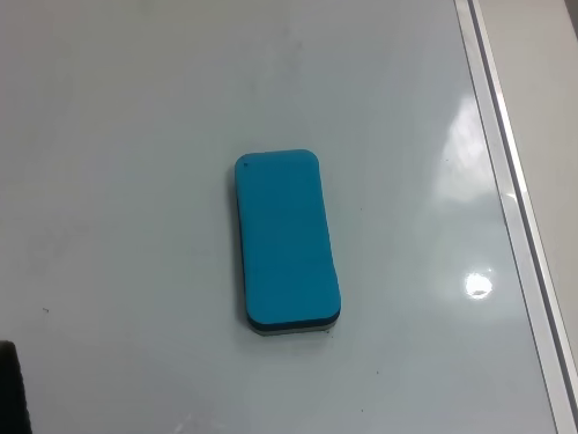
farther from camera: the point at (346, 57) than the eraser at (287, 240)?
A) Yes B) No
A
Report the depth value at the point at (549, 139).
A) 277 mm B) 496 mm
B
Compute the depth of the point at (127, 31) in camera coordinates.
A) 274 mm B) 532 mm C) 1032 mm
B
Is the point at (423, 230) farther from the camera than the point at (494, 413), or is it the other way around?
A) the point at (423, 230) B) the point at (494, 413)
A
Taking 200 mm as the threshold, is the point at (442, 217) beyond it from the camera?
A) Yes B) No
A
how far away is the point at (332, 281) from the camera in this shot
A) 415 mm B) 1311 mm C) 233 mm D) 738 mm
A
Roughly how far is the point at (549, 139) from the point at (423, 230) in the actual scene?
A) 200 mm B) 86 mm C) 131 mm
C
